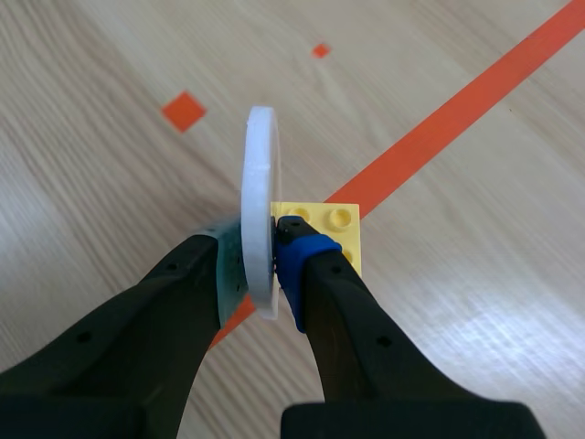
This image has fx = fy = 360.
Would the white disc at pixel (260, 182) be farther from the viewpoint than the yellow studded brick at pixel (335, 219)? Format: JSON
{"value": false}
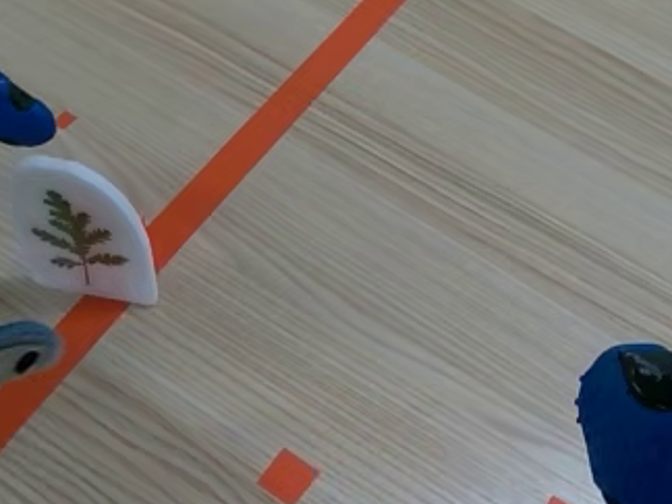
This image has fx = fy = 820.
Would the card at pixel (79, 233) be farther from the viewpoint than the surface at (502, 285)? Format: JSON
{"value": false}
